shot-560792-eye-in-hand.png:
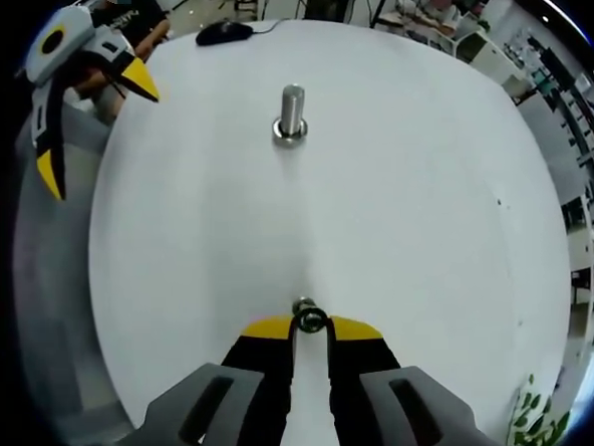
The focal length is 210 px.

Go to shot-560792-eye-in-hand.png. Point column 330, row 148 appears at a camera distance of 21.3 cm.
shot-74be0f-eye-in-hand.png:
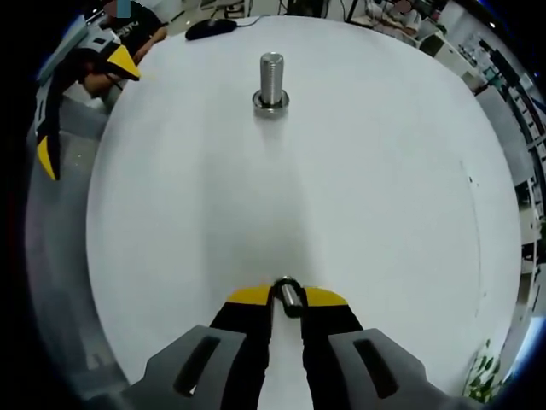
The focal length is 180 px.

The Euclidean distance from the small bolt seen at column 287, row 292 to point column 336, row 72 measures 27.0 cm.
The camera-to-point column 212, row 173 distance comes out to 15.0 cm.
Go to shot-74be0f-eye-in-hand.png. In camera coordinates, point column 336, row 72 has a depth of 19.1 cm.
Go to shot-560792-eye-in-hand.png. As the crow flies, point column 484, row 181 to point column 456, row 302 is 19.8 cm.
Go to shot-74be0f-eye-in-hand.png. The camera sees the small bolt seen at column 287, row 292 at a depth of 12.1 cm.
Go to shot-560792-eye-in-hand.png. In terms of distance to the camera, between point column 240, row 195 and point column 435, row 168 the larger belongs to point column 435, row 168.
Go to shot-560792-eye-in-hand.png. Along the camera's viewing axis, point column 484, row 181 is 23.1 cm out.
